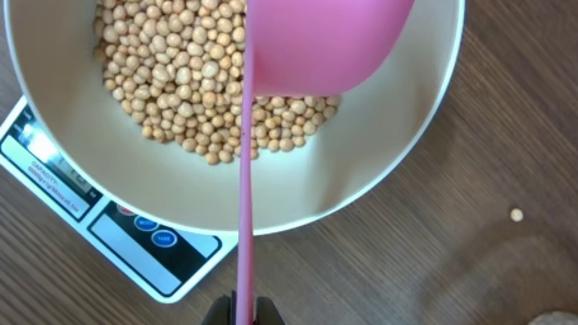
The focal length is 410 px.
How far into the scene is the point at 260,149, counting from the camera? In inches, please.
The point at 260,149 sits about 8.5 in away.
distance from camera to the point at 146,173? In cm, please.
17.8 cm, roughly.
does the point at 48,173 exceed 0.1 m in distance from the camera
yes
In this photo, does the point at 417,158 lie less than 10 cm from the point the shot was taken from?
no
